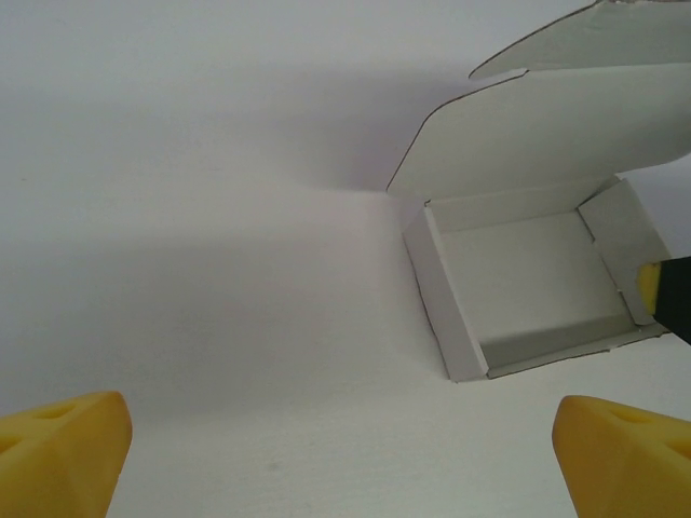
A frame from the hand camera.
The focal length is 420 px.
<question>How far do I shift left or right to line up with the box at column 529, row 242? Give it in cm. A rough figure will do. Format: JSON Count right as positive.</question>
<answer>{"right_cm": 13}</answer>
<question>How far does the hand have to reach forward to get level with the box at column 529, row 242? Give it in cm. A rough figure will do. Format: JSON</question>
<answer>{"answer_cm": 21}</answer>
